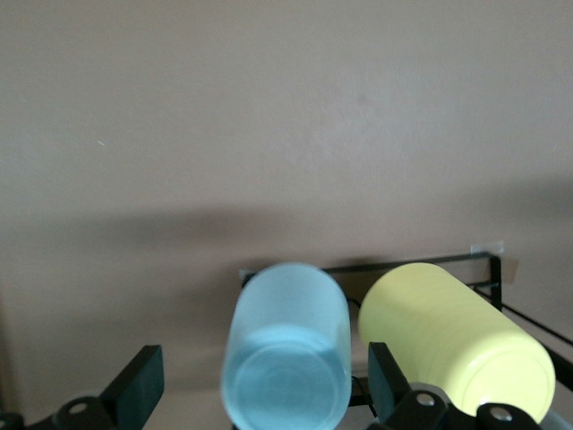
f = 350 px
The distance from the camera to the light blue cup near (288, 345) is 6.0 inches.
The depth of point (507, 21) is 11.4 inches.
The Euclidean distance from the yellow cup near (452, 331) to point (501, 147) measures 8.5 inches.
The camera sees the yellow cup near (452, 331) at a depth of 6.4 inches.
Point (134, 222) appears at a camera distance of 11.7 inches.
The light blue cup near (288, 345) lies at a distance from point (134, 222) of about 8.0 inches.
